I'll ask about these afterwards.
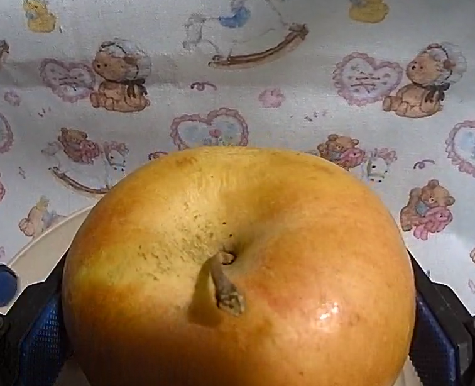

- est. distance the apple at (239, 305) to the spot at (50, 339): 5.1 cm
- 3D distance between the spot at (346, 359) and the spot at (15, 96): 18.8 cm
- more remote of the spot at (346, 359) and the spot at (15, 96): the spot at (15, 96)
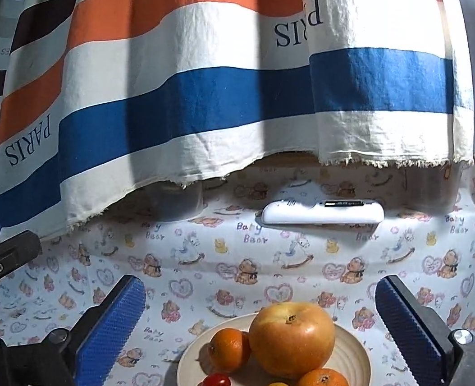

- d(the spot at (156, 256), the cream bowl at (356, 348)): 27.5 cm
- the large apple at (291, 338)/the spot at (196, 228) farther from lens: the spot at (196, 228)
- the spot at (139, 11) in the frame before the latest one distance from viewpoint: 13.2 cm
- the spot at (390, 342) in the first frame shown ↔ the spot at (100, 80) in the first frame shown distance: 15.2 cm
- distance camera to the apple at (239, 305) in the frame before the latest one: 6.8 cm
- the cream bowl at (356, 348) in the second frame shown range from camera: 24.7 cm
